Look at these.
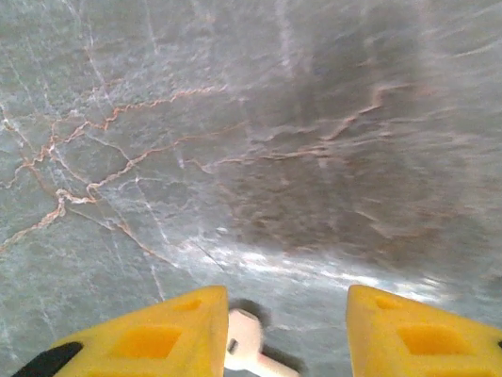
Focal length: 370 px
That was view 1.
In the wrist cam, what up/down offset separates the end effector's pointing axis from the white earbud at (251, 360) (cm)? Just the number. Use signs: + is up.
-3.4
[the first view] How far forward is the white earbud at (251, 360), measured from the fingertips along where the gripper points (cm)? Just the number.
0.8
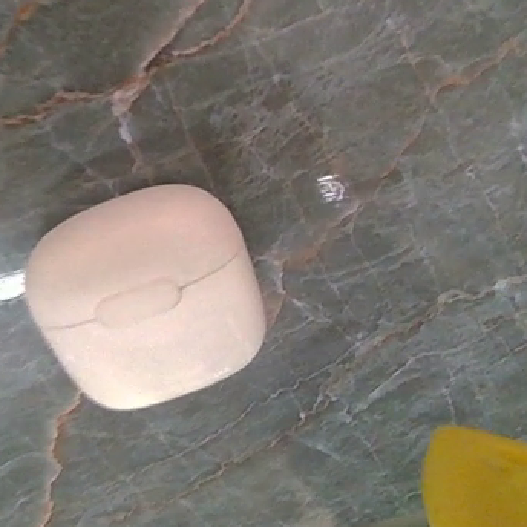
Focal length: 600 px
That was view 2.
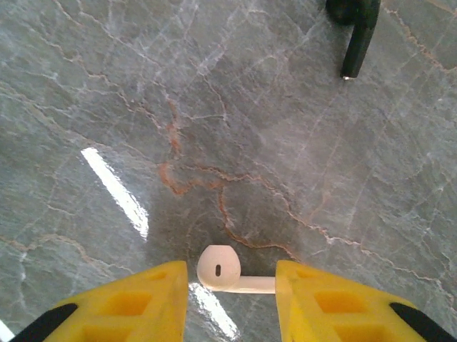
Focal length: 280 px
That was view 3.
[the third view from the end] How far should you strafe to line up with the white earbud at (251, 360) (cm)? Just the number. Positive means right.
-1.2
